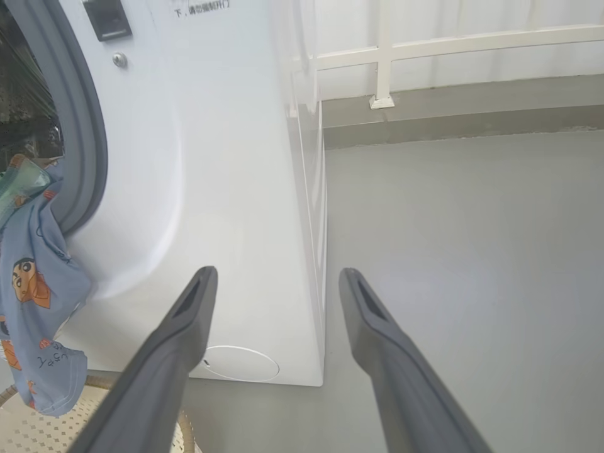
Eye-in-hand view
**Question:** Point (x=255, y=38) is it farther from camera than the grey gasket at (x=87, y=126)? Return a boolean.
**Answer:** false

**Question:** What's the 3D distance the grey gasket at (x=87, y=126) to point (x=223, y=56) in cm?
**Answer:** around 12.2 cm

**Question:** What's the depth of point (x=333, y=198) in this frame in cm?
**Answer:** around 78.3 cm

